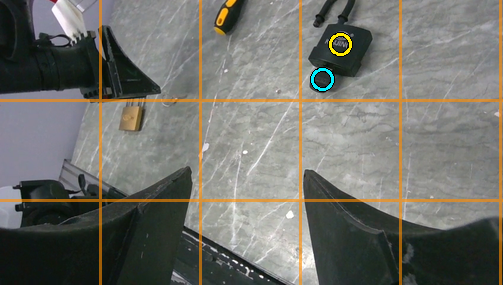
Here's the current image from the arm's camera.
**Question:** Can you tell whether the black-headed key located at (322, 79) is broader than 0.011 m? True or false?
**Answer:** True

